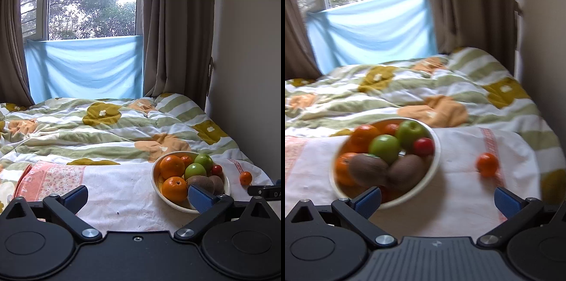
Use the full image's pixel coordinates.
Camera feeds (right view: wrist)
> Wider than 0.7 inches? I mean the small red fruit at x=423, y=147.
Yes.
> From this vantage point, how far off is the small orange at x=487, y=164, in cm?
26.9 centimetres.
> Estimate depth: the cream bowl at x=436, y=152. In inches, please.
The depth is 11.1 inches.
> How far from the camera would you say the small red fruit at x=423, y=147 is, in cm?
28.1 centimetres from the camera.
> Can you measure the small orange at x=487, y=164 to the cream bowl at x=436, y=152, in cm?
I'd say 8.3 centimetres.
